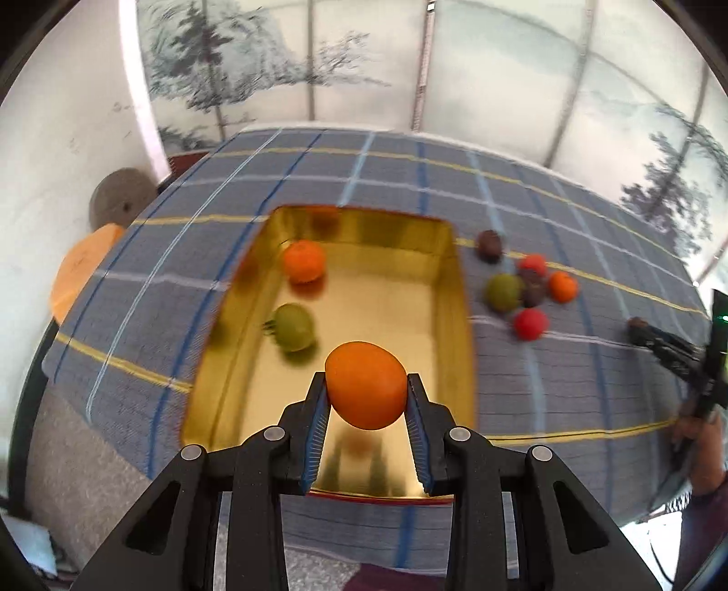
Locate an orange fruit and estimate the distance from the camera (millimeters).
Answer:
(366,384), 102 millimeters

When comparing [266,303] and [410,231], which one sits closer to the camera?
[266,303]

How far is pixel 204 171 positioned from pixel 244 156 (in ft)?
0.259

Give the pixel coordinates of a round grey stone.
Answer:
[121,198]

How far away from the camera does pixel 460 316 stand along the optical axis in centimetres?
20.5

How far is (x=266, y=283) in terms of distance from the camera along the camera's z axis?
251mm

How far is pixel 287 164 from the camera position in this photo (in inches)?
15.91

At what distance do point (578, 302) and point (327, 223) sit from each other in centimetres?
30.6

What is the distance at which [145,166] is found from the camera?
43.81 inches

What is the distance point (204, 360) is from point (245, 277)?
80mm

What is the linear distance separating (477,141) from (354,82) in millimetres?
490

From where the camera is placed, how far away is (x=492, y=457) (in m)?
0.062

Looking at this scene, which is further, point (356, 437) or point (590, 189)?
point (590, 189)

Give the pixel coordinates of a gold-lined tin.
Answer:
(448, 273)

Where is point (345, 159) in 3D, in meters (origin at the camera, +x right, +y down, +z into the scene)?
(-0.034, -0.246, 0.418)

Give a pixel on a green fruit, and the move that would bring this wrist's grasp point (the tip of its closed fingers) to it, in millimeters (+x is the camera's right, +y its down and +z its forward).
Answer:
[295,328], offset (-51, -20, 67)

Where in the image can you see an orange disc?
(80, 268)

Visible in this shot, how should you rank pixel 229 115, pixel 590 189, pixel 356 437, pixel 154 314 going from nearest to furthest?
pixel 356 437 < pixel 154 314 < pixel 590 189 < pixel 229 115

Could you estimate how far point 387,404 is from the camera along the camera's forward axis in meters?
0.101

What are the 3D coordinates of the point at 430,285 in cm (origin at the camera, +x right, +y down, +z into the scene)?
(6.3, -2.2, 26.5)

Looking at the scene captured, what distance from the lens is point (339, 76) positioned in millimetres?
773

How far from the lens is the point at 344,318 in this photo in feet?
0.782
